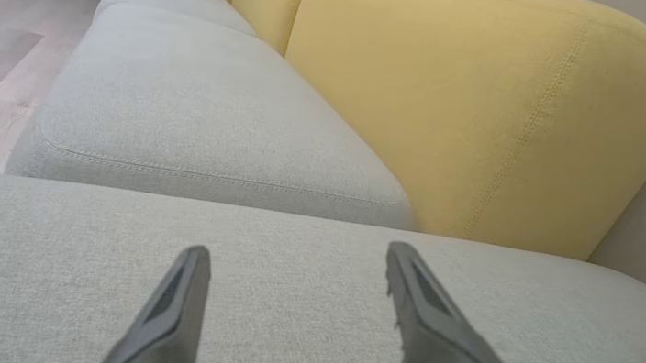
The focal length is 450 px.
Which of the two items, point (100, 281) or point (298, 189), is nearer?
point (100, 281)

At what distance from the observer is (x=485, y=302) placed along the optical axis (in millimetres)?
389

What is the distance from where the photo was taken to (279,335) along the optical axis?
26.7cm

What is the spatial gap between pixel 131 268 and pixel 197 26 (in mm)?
1113

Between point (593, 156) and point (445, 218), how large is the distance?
0.22 meters

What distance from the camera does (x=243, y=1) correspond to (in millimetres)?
2261

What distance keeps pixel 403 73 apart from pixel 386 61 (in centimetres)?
7.5

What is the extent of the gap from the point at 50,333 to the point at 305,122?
0.59m

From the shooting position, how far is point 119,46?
2.745 feet

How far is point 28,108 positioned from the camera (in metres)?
1.30

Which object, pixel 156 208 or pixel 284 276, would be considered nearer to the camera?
pixel 284 276

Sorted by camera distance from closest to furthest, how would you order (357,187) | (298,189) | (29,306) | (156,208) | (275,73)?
(29,306)
(156,208)
(298,189)
(357,187)
(275,73)

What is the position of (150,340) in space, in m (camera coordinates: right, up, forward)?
(-0.030, -0.028, 0.074)

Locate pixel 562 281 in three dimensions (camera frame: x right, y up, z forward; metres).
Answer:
(0.267, -0.113, 0.508)

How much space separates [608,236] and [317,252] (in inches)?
25.25

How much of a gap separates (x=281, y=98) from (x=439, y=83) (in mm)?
277

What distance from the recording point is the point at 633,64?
24.50 inches

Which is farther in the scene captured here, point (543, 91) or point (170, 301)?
point (543, 91)

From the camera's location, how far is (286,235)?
1.304 feet

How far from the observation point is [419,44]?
863 mm

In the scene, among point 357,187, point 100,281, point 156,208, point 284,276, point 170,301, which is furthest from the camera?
point 357,187

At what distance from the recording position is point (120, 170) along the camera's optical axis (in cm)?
50.8

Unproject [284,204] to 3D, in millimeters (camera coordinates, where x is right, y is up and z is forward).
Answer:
(-50, -31, 592)
